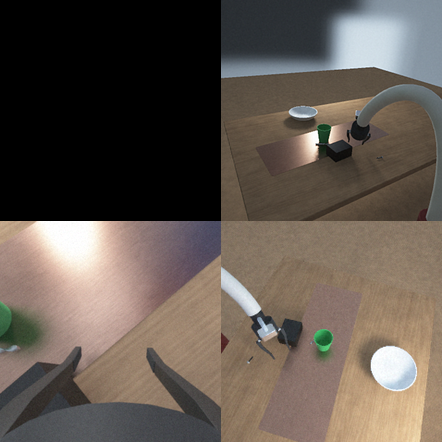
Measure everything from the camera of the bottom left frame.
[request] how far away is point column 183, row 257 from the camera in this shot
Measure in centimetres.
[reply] 20.3
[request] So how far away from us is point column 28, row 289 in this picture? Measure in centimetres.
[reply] 21.0
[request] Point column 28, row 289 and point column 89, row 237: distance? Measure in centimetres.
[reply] 11.7
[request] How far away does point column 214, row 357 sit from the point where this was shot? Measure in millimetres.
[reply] 165
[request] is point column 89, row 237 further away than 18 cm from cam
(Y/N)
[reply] Y.
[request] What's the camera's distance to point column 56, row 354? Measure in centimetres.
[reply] 18.2
